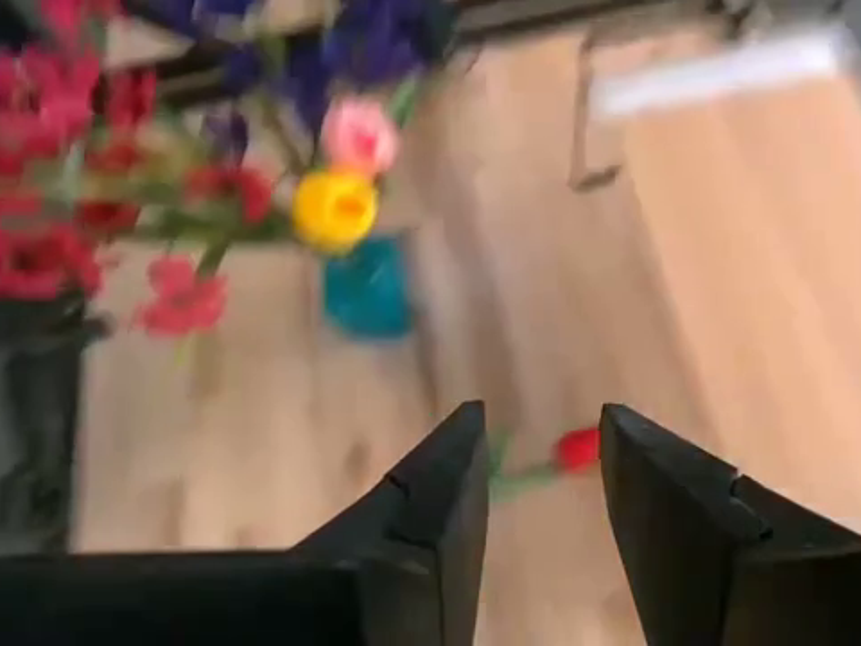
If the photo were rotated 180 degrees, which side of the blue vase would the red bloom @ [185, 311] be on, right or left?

right

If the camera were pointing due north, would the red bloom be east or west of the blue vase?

west

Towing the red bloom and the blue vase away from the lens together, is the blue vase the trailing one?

no

